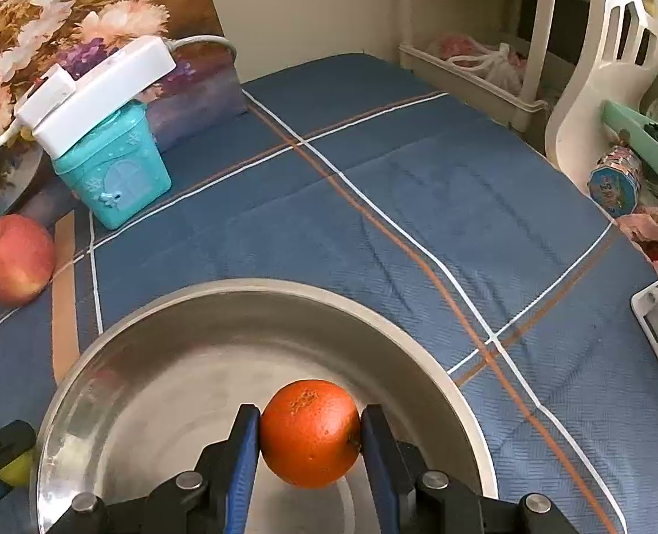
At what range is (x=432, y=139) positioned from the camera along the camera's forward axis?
28.7 centimetres

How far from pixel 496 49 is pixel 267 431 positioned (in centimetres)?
49.4

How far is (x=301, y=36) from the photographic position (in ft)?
1.251

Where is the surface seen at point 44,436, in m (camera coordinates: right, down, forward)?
(-0.154, 0.085, 0.126)

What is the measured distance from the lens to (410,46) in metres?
0.419

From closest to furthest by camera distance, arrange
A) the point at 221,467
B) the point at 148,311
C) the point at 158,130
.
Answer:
the point at 221,467 → the point at 148,311 → the point at 158,130

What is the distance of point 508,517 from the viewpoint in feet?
0.199

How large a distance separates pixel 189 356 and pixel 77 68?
0.903 ft

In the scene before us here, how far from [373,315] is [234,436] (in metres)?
0.089

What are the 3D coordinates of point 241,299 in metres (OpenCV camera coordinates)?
(-0.043, 0.016, 0.171)

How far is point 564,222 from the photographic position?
0.228 metres

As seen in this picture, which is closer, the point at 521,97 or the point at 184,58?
the point at 184,58

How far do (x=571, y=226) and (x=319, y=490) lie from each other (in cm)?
25.4

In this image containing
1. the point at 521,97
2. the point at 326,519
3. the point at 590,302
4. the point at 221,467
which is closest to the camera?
the point at 221,467

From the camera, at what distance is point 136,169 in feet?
0.778

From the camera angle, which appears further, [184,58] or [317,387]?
[184,58]

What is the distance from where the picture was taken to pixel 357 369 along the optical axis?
0.163 metres

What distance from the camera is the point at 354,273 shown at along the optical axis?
0.204 metres

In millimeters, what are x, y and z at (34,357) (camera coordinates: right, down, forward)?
(-214, 56, 182)

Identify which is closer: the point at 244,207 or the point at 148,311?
the point at 148,311

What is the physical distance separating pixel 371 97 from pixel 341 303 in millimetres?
267

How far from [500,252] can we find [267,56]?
357 millimetres

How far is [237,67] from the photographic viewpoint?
0.372 meters
